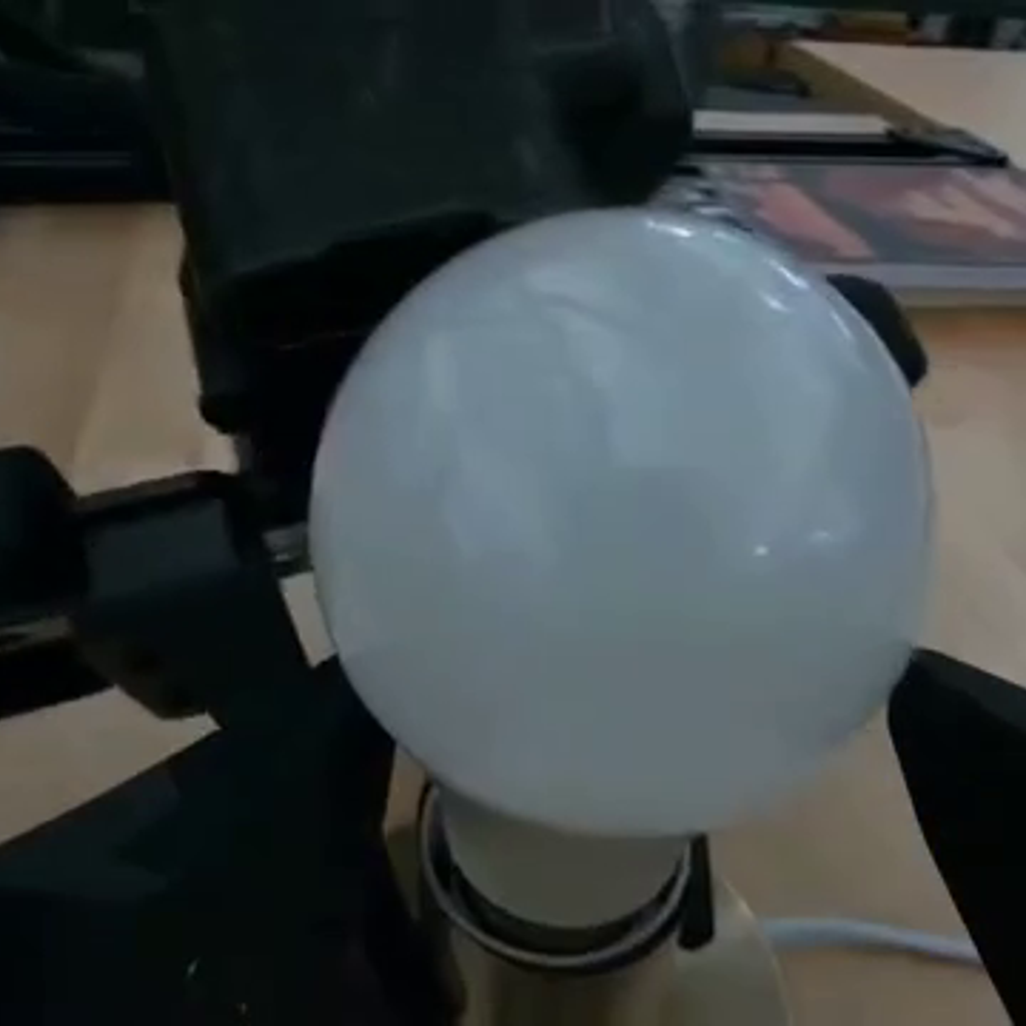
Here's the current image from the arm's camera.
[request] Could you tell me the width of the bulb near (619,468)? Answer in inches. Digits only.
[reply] 2.1
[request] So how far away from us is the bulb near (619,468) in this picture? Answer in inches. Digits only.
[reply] 2.9
